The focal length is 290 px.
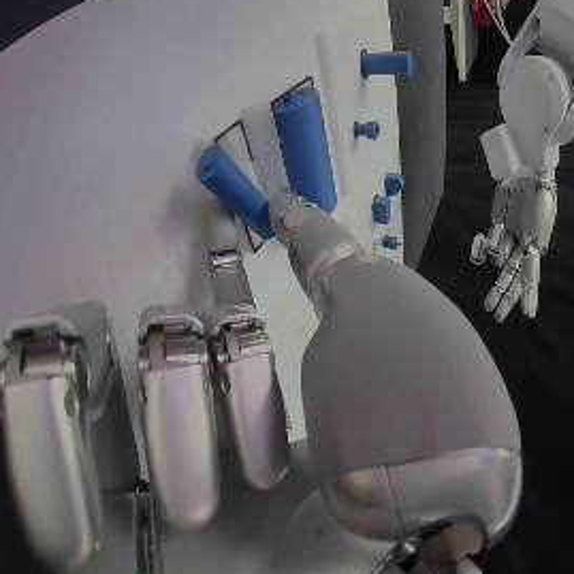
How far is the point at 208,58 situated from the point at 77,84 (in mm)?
63

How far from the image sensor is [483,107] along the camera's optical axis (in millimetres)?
1774

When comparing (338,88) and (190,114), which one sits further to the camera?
(338,88)

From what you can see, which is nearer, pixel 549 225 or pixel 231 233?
pixel 231 233

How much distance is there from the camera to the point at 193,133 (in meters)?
0.12

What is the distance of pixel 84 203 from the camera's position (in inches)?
3.66

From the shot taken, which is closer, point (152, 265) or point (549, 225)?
point (152, 265)

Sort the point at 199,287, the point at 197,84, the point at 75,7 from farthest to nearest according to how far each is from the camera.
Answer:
the point at 199,287, the point at 197,84, the point at 75,7

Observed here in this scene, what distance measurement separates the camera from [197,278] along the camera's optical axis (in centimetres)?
14.3

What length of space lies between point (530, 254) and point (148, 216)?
421 mm

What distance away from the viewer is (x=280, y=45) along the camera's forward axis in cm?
15.1

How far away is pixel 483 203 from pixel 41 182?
1551mm

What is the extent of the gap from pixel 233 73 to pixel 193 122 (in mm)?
33

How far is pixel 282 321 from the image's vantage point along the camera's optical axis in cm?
20.8

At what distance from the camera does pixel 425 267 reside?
3.532 ft

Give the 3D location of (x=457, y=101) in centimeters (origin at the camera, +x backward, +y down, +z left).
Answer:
(-193.8, -123.5, -141.9)

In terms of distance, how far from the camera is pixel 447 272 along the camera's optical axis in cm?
102.6

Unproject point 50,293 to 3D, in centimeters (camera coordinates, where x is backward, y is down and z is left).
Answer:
(-8.8, 0.3, 9.0)

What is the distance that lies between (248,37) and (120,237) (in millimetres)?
107

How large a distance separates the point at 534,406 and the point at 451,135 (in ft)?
5.32

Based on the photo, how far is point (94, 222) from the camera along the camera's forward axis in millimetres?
98

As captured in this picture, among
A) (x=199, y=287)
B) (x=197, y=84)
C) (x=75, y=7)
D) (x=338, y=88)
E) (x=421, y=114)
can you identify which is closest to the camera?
(x=75, y=7)

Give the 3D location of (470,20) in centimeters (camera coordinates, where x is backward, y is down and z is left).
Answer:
(-119.1, -125.7, -107.8)
